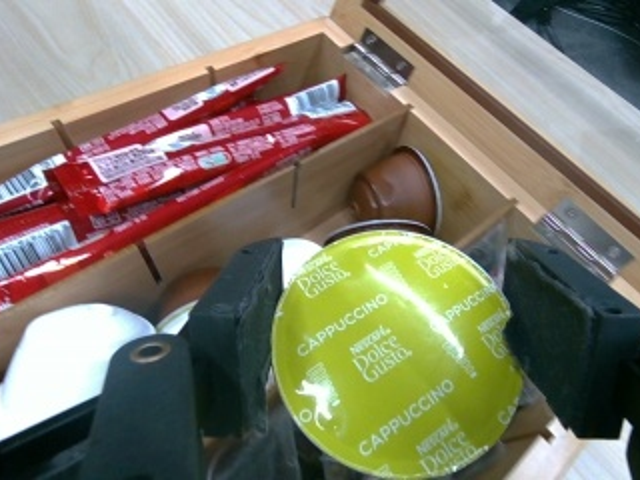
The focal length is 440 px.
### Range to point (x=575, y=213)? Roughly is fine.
Its depth is about 183 millimetres.

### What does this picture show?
A gripper holds a green-lidded cappuccino capsule above a wooden box of capsules and red stick packets.

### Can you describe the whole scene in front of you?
My gripper is holding a capsule with a shiny yellow-green lid over an open wooden box split into compartments. One compartment holds red stick packets with barcodes, and others hold brown and white capsules. The box rests on a light wood-grain surface, with something dark in the top right corner.

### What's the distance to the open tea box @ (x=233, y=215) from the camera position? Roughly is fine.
I'd estimate 182 millimetres.

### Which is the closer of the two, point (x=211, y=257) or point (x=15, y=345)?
The nearer one is point (x=15, y=345).

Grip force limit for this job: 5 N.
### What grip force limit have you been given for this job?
The grip force limit is 5 N.

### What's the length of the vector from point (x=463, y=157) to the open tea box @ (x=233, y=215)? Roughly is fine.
108 millimetres

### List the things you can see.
Gripper fingers, coffee capsules, red stick packets, wooden box, metal hinges

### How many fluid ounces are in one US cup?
8 fluid ounces

